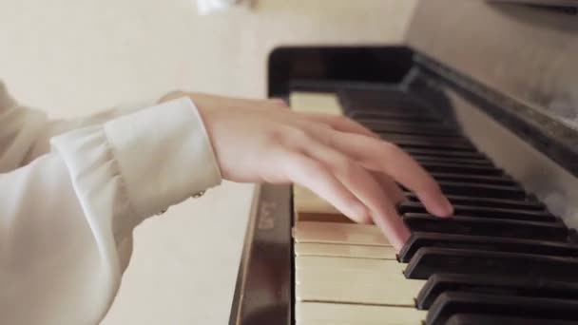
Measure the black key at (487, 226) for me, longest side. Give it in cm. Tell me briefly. close to 8.1 centimeters
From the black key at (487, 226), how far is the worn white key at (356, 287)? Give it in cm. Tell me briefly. My estimate is 8.7 centimeters.
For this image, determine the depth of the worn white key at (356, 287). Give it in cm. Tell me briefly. Roughly 44.2 centimeters from the viewpoint.
